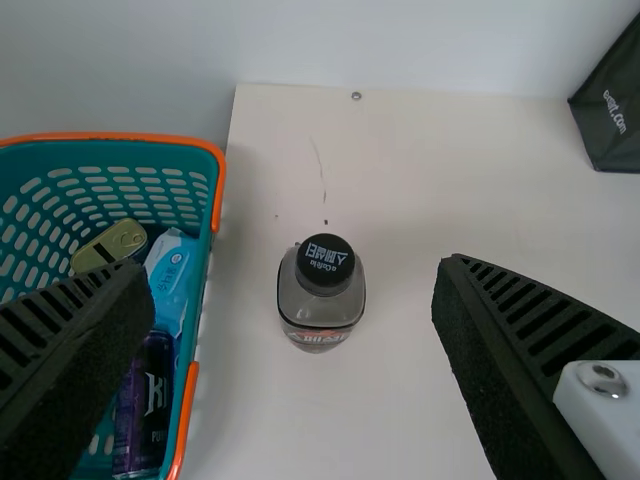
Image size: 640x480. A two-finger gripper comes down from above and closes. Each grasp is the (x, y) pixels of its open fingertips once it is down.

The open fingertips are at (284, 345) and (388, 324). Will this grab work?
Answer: No

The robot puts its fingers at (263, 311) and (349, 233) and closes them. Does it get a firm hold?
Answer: Yes

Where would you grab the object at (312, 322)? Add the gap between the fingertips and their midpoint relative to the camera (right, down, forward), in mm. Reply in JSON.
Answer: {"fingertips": [[271, 312], [352, 241]], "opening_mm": 79, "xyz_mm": [-4, 29, 276]}

